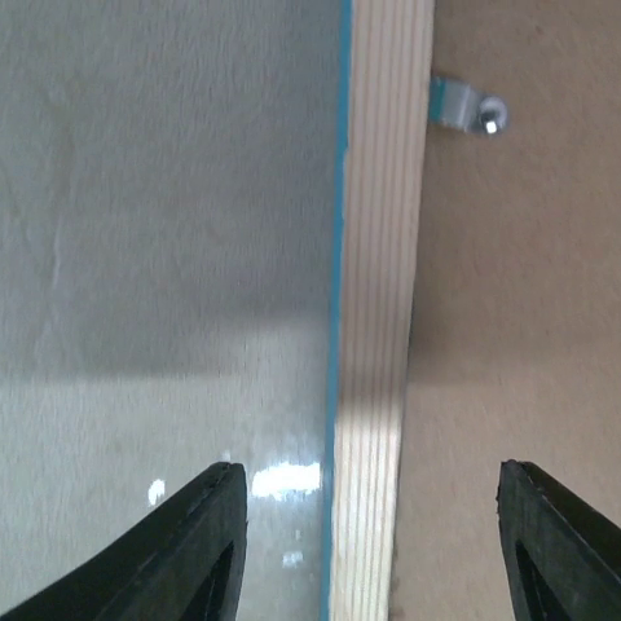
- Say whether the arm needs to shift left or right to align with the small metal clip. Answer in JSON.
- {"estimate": "right"}
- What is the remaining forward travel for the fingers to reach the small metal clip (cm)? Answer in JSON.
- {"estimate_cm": 3.7}
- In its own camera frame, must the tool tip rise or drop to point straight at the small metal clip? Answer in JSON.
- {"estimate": "up"}
